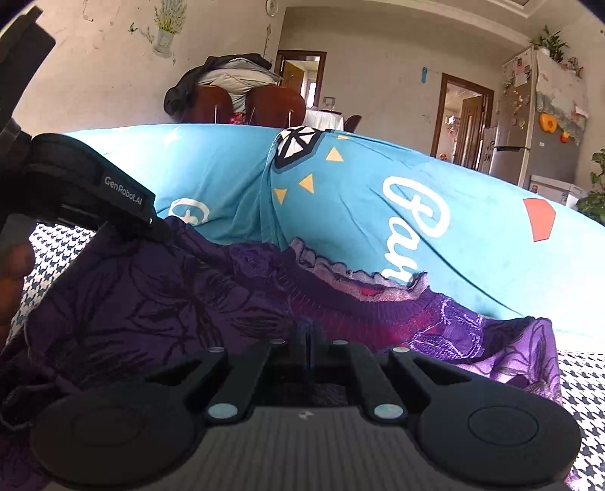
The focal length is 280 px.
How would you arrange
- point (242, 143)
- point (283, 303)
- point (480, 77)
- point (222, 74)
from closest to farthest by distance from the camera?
point (283, 303)
point (242, 143)
point (222, 74)
point (480, 77)

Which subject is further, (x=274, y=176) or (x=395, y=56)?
(x=395, y=56)

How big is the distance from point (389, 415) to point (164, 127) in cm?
48.1

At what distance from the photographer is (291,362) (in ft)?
0.290

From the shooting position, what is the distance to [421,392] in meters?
0.063

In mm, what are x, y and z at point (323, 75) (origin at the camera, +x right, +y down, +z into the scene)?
(267, -2701, 3421)

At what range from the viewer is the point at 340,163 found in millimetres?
310

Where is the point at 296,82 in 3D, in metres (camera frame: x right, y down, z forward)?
(-0.125, -2.816, 3.760)

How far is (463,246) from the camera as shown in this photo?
282 mm

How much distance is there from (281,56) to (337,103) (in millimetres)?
1225

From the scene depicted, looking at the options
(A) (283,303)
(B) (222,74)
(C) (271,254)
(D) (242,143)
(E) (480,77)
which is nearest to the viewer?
(A) (283,303)

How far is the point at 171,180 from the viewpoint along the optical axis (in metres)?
0.363

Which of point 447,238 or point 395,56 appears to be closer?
point 447,238

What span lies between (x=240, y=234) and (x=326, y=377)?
0.890 ft

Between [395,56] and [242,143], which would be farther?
[395,56]

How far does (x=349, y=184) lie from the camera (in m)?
0.307

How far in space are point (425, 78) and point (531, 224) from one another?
406.7 centimetres

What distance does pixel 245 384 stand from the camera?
0.067 metres

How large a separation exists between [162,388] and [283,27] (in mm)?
4641

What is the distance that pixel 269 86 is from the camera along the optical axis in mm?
1310

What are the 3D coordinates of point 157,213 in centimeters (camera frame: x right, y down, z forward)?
(-21.8, -7.3, 37.4)

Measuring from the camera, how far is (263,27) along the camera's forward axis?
2.081 meters

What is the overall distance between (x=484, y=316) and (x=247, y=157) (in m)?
0.337
